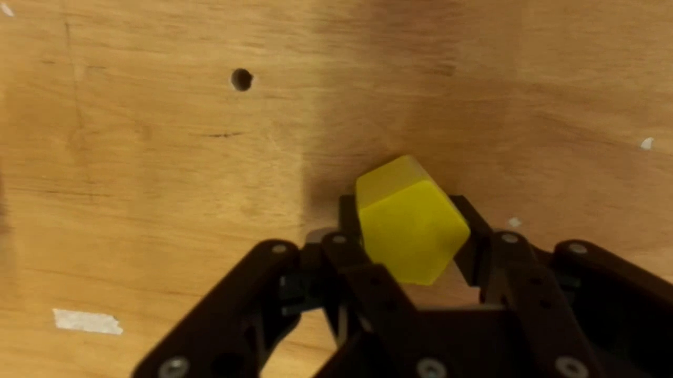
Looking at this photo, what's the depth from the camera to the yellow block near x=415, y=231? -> 5.5 in.
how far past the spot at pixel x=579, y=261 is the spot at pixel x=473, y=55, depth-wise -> 1.6 in.
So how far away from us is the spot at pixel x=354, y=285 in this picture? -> 3.7 in.
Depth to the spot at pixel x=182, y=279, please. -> 8.1 in.
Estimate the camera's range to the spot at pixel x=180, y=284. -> 8.1 in.
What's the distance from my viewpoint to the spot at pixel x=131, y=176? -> 7.5 in.
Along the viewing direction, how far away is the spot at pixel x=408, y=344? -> 2.9 in.
